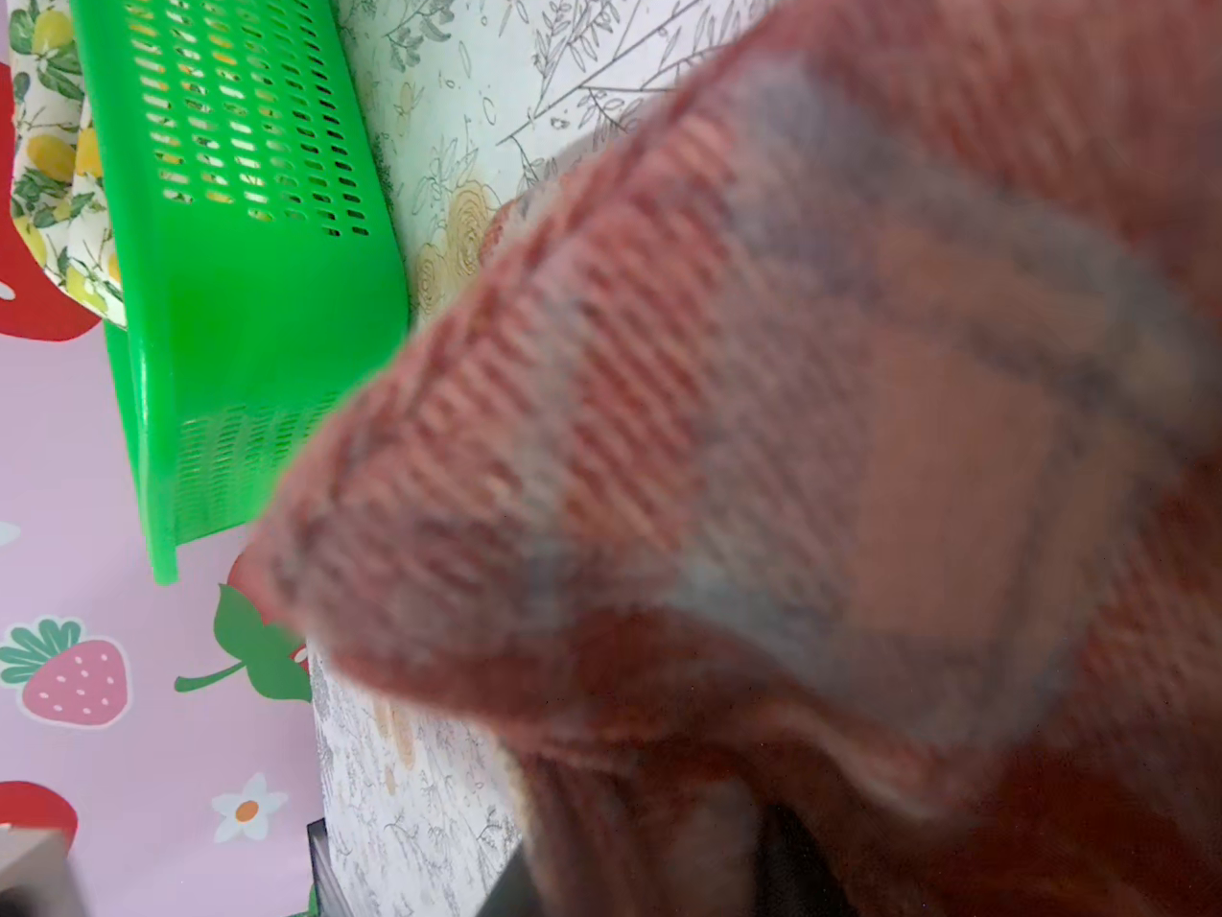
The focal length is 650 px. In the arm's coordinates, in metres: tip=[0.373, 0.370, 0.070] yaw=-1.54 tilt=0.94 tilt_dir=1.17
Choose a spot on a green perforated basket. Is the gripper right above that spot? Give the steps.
Green perforated basket: at (263, 279)
Spot straight below the gripper: (866, 732)
Gap right in the image ≈ -0.200 m
Gap up in the image ≈ 0.100 m
Image right, in the arm's axes = (cos(yaw), sin(yaw)) = (cos(-1.54), sin(-1.54)) = (0.031, -1.000)
Image up, in the arm's axes = (-sin(yaw), cos(yaw)) = (1.000, 0.031)
Move = gap right · image right + gap up · image up = -0.200 · (0.031, -1.000) + 0.100 · (1.000, 0.031) = (0.094, 0.203) m
New position = tip + move = (0.373, 0.370) + (0.094, 0.203) = (0.467, 0.573) m
Distance to move = √(0.094² + 0.203²) = 0.224 m
Lined up (within 0.02 m)? 0.224 ≥ 0.02, so no
